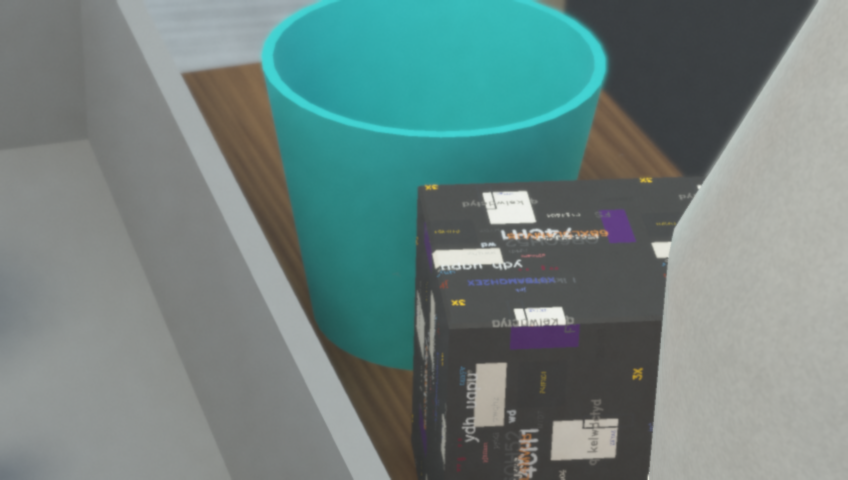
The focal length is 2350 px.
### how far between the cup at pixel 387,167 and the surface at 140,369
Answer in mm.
About 89 millimeters

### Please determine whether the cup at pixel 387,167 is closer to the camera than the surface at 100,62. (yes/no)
Yes

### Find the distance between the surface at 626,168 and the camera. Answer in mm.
About 715 millimeters

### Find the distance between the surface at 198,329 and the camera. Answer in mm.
About 583 millimeters

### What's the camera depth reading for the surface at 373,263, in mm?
About 596 millimeters

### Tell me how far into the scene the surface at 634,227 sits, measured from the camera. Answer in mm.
About 535 millimeters

